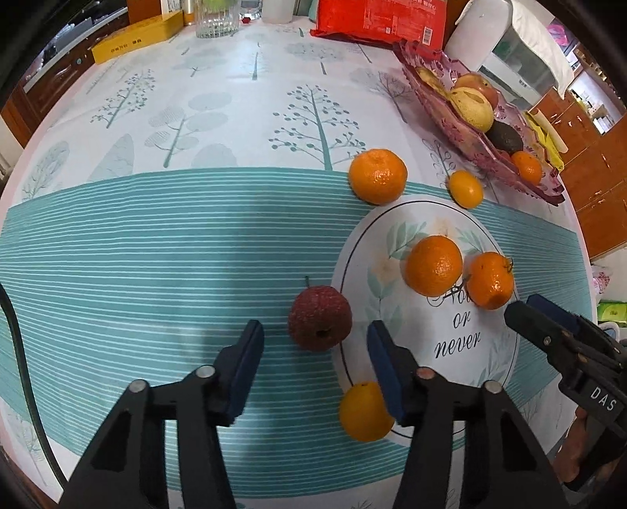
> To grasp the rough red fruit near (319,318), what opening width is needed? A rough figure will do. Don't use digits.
three centimetres
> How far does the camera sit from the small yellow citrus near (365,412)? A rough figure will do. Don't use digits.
ten centimetres
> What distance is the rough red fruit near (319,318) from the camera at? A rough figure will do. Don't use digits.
eleven centimetres
